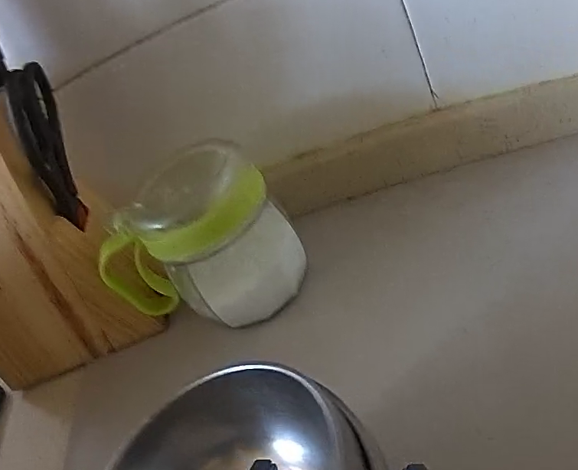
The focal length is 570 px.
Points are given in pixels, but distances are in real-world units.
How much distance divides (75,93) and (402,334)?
26.9cm

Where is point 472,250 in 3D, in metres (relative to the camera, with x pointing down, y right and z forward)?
(0.007, 0.109, 0.329)

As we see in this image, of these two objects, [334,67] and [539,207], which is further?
[334,67]

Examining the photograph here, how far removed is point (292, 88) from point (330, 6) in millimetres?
62

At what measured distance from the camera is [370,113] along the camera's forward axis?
0.388 metres

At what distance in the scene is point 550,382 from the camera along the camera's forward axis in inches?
9.59

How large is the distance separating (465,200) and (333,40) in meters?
0.135

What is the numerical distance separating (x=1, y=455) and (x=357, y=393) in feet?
0.951

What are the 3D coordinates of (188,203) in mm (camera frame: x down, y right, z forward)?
(-18, -55, 311)

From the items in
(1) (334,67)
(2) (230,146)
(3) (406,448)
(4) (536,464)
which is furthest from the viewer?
(1) (334,67)

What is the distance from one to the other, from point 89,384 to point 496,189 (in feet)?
1.036

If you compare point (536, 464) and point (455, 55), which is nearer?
point (536, 464)

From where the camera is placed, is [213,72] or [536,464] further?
[213,72]

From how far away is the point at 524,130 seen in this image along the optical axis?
0.374m

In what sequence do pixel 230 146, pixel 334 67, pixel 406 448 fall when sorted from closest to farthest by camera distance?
pixel 406 448
pixel 230 146
pixel 334 67

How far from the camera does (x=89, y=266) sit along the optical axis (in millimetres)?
353

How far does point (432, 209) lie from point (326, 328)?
0.364 ft

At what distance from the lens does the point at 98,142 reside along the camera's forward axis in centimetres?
39.4

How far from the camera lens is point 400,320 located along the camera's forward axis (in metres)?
0.313

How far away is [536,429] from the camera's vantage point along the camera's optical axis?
0.230m

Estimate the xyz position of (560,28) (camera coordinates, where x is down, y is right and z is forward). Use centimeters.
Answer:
(-14.8, 17.6, 33.9)

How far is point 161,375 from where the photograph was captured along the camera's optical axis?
363mm

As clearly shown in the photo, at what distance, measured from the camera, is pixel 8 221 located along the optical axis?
32.1 cm
